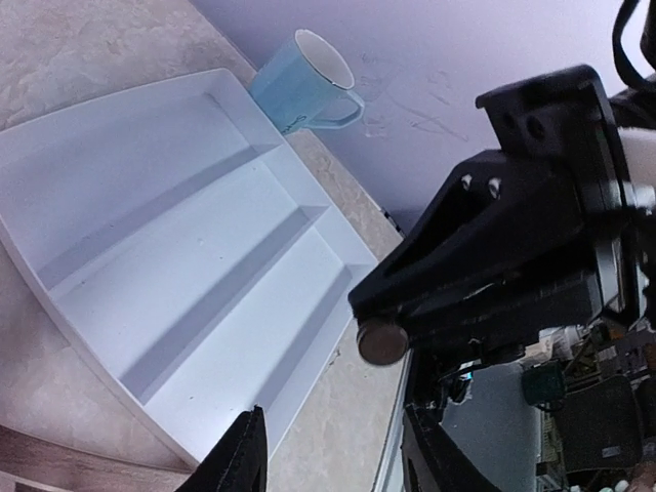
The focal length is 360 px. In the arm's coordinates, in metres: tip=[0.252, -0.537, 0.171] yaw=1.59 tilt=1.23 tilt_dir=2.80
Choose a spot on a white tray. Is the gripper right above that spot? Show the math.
White tray: at (171, 233)
Where the gripper would land: (167, 438)
Error right in the picture ~ -0.018 m
Error up in the picture ~ 0.147 m
Picture right, in the arm's axes = (cos(yaw), sin(yaw)) = (cos(1.59), sin(1.59)) = (-0.019, 1.000)
Picture up, in the arm's axes = (-sin(yaw), cos(yaw)) = (-1.000, -0.019)
Move = error right * picture right + error up * picture up = -0.018 * (-0.019, 1.000) + 0.147 * (-1.000, -0.019) = (-0.147, -0.021) m
Goal = tip + move = (0.252, -0.537) + (-0.147, -0.021) = (0.105, -0.558) m
Distance to move = sqrt((-0.147)**2 + (-0.021)**2) = 0.148 m
Lined up (within 0.02 m)? 0.148 >= 0.02, so no
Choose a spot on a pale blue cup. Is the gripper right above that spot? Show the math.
Pale blue cup: at (305, 76)
Where the gripper would land: (167, 438)
Error right in the picture ~ 0.023 m
Error up in the picture ~ 0.294 m
Picture right, in the arm's axes = (cos(yaw), sin(yaw)) = (cos(1.59), sin(1.59)) = (-0.019, 1.000)
Picture up, in the arm's axes = (-sin(yaw), cos(yaw)) = (-1.000, -0.019)
Move = error right * picture right + error up * picture up = 0.023 * (-0.019, 1.000) + 0.294 * (-1.000, -0.019) = (-0.294, 0.017) m
Goal = tip + move = (0.252, -0.537) + (-0.294, 0.017) = (-0.042, -0.520) m
Distance to move = sqrt((-0.294)**2 + 0.017**2) = 0.294 m
Lined up (within 0.02 m)? 0.294 >= 0.02, so no
